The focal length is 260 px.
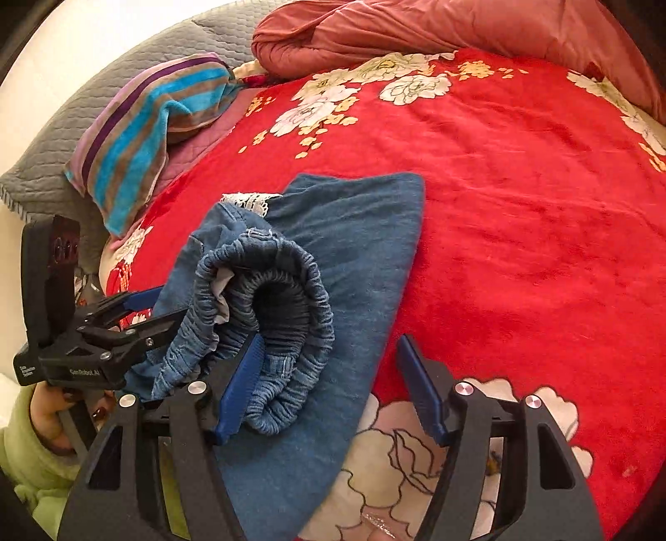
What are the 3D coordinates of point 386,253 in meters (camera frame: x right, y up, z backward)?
(0.030, 0.011, -0.133)

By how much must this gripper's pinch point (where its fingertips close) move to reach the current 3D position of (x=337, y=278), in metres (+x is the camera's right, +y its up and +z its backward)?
(0.003, 0.034, -0.006)

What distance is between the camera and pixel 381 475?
0.080 m

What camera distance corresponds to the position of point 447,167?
6.84 inches

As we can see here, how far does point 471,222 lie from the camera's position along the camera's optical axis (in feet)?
0.451

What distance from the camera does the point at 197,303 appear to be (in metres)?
0.101

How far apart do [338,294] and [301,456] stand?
0.270 feet

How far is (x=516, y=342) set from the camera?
0.089 metres

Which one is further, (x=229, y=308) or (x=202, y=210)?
(x=202, y=210)

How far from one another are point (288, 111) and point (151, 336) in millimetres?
455

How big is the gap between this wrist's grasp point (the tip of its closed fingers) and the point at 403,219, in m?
0.079

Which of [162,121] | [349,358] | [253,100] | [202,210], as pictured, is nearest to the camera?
[349,358]

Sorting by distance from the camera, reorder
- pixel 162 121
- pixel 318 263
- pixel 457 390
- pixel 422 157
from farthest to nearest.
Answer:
pixel 162 121 → pixel 422 157 → pixel 318 263 → pixel 457 390

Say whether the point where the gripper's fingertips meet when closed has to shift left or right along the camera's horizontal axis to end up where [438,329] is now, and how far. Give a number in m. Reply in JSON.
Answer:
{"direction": "right", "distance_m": 0.049}

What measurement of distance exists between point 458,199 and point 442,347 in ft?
0.333

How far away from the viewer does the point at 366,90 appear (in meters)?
0.318

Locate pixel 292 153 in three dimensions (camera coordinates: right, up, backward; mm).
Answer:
(-46, 146, -283)

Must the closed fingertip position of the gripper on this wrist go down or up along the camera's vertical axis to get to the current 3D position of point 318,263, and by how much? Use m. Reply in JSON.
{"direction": "up", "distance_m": 0.043}

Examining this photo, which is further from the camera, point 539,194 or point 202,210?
point 202,210

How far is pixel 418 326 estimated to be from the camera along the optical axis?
0.380 feet

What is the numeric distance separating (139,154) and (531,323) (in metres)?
0.736

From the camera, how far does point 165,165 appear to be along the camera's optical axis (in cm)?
51.7

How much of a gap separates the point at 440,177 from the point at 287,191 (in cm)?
12.1

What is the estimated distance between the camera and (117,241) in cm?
48.2

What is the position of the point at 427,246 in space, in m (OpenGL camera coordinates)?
(0.056, 0.016, -0.140)

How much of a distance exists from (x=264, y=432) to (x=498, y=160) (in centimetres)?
23.5

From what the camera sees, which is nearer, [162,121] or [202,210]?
[202,210]
